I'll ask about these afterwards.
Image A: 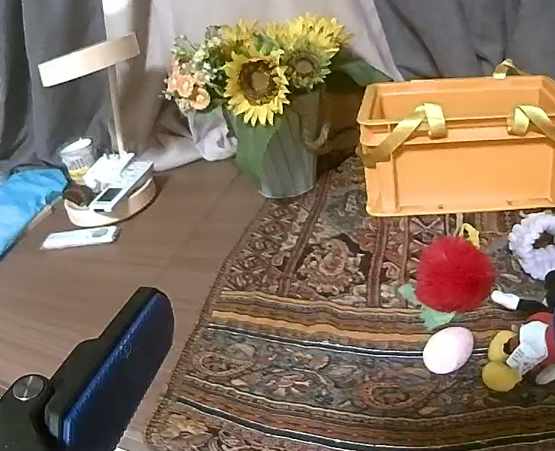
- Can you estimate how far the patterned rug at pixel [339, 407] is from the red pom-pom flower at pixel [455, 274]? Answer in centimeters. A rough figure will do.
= 16
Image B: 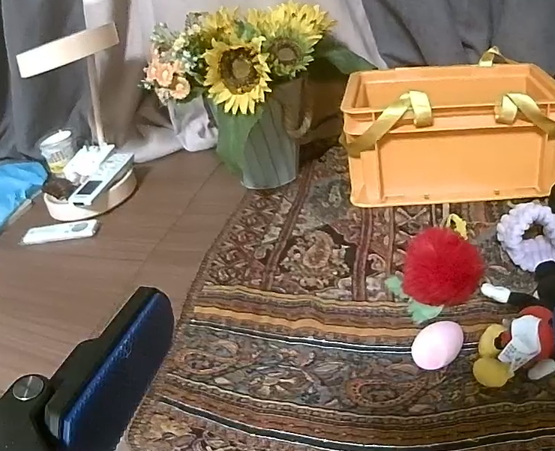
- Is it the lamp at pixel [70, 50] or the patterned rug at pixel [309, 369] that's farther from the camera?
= lamp
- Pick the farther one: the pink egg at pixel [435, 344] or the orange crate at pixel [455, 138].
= orange crate
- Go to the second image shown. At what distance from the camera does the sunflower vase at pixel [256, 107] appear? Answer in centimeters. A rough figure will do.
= 56
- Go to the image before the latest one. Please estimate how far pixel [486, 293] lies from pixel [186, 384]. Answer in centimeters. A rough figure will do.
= 31
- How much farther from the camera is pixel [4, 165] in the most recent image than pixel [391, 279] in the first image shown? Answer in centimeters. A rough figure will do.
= 45
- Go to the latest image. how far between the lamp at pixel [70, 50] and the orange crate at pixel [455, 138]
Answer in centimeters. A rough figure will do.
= 56
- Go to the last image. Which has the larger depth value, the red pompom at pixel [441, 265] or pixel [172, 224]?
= pixel [172, 224]
